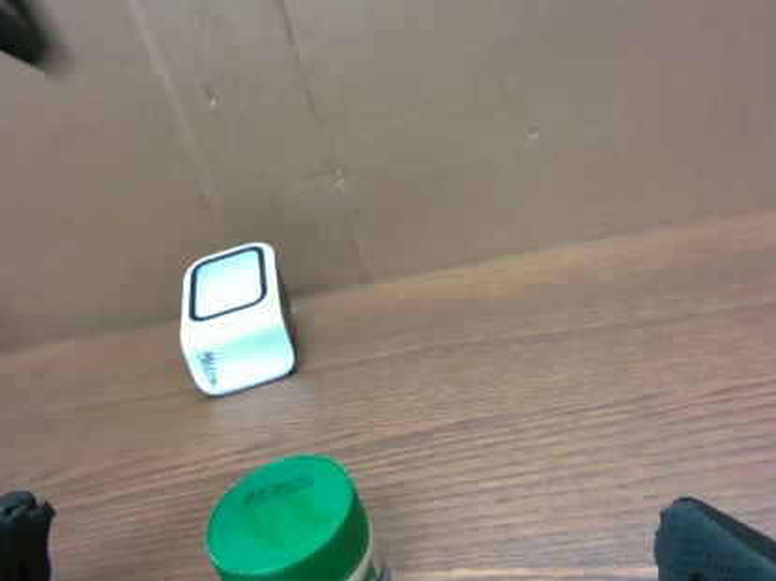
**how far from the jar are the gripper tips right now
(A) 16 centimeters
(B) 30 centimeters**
(A)

